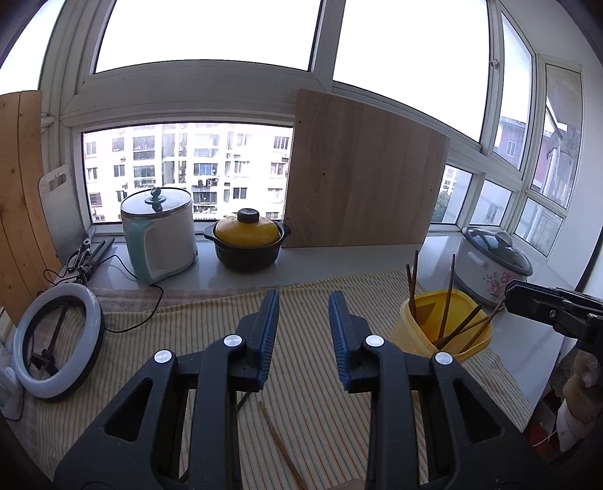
Input: point <419, 343> further than 300mm from cam
Reply YES or NO.
Output: NO
Input: please estimate depth for point <279, 378>
Measure in mm. Leave out the unit.
Output: 291
Input: From the camera, how far is point <306, 374>? Measure in mm. Leave out the unit.
Output: 305
Input: What's the depth to point <484, 218>? Measure in mm. Leave out the unit.
Output: 1139
